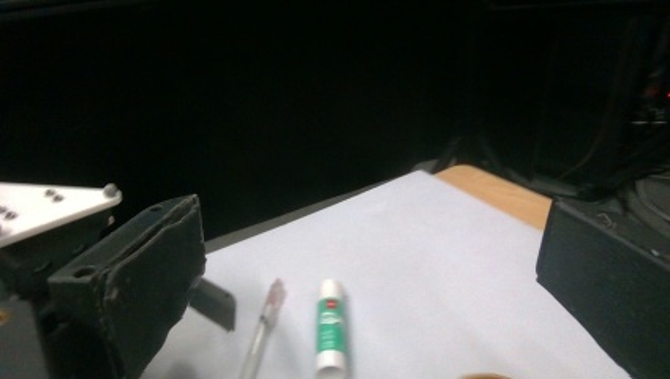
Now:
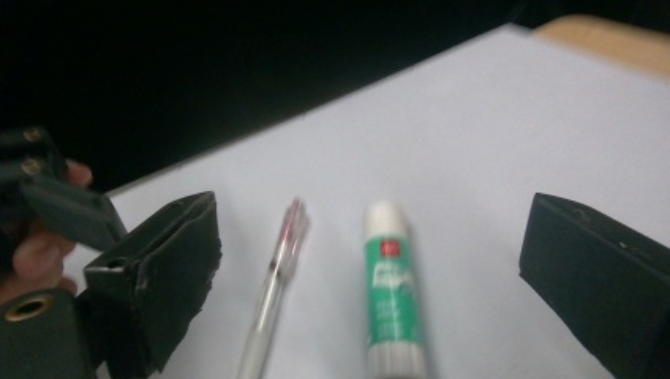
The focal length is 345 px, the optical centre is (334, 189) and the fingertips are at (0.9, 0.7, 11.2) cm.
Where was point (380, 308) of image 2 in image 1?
[323, 334]
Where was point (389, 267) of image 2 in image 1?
[330, 314]
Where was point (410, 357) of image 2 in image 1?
[337, 358]
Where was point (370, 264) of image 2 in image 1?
[320, 313]
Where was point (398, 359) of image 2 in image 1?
[331, 358]
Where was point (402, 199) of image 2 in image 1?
[344, 280]
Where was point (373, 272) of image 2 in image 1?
[321, 316]
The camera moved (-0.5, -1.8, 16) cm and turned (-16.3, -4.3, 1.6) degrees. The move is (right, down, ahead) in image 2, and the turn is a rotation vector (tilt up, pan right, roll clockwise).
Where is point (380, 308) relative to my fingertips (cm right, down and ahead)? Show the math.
Match in image 1: (323, 334)
Lens distortion: small
Corrected for the turn = (323, 334) rotated by (16.3, 4.3, -1.6) degrees = (351, 228)
Disparity in y = 228 - 308 = -80 px
Pixels from centre = 228 - 189 = 39 px
Depth = (focal length * move down - pixels from centre * move ahead) / disparity = (345 * (-1.8) - 39 * 16) / (-80) = (-621 - 624) / (-80) = -1245 / (-80) = 15.6 cm
Right of the camera = (x - centre x) * depth / focal length = (380 - 334) * 15.6 / 345 = 2.1 cm
Down from the camera = (y - centre y) * depth / focal length = (308 - 189) * 15.6 / 345 = 5.4 cm
Offset = (right, down, depth) - fingertips = (2.1, 5.4, 15.6) - (0.9, 0.7, 11.2) = (1.2, 4.7, 4.4) cm
Between the fingers? no
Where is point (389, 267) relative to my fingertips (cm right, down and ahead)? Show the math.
Match in image 1: (330, 314)
Lens distortion: small
Corrected for the turn = (330, 314) rotated by (16.3, 4.3, -1.6) degrees = (358, 211)
Disparity in y = 211 - 267 = -56 px
Pixels from centre = 211 - 189 = 22 px
Depth = (focal length * move down - pixels from centre * move ahead) / disparity = (345 * (-1.8) - 22 * 16) / (-56) = (-621 - 352) / (-56) = -973 / (-56) = 17.4 cm
Right of the camera = (x - centre x) * depth / focal length = (389 - 334) * 17.4 / 345 = 2.8 cm
Down from the camera = (y - centre y) * depth / focal length = (267 - 189) * 17.4 / 345 = 3.9 cm
Offset = (right, down, depth) - fingertips = (2.8, 3.9, 17.4) - (0.9, 0.7, 11.2) = (1.9, 3.2, 6.2) cm
Between the fingers? no
